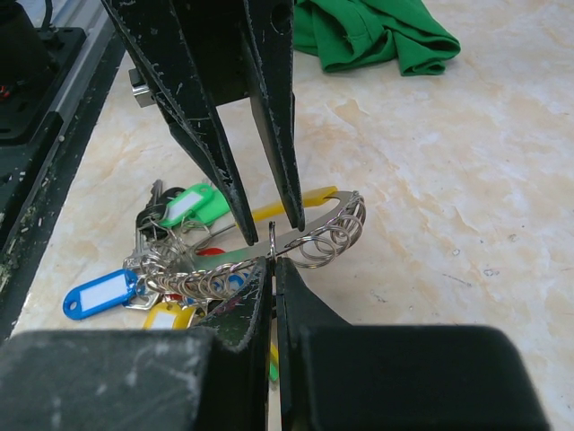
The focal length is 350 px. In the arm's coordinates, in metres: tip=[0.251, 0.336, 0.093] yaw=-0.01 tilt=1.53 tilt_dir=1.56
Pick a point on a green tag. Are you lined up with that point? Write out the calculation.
Green tag: at (184, 206)
Spot straight below the gripper: (276, 333)
Gap right in the image ≈ -0.069 m
Gap up in the image ≈ 0.090 m
Image right, in the arm's axes = (cos(yaw), sin(yaw)) = (cos(-0.01), sin(-0.01)) = (1.000, -0.010)
Image up, in the arm's axes = (-sin(yaw), cos(yaw)) = (0.010, 1.000)
Move = gap right × image right + gap up × image up = -0.069 × (1.000, -0.010) + 0.090 × (0.010, 1.000) = (-0.068, 0.091) m
Target = tip + move = (0.251, 0.336) + (-0.068, 0.091) = (0.183, 0.427) m
Length of the move = √((-0.068)² + 0.091²) = 0.114 m
Lined up (within 0.02 m)? 0.114 ≥ 0.02, so no
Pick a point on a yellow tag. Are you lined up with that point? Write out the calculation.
Yellow tag: at (166, 314)
Spot straight below the gripper: (276, 333)
Gap right in the image ≈ -0.068 m
Gap up in the image ≈ 0.010 m
Image right, in the arm's axes = (cos(yaw), sin(yaw)) = (cos(-0.01), sin(-0.01)) = (1.000, -0.010)
Image up, in the arm's axes = (-sin(yaw), cos(yaw)) = (0.010, 1.000)
Move = gap right × image right + gap up × image up = -0.068 × (1.000, -0.010) + 0.010 × (0.010, 1.000) = (-0.068, 0.011) m
Target = tip + move = (0.251, 0.336) + (-0.068, 0.011) = (0.183, 0.347) m
Length of the move = √((-0.068)² + 0.011²) = 0.069 m
Lined up (within 0.02 m)? 0.069 ≥ 0.02, so no
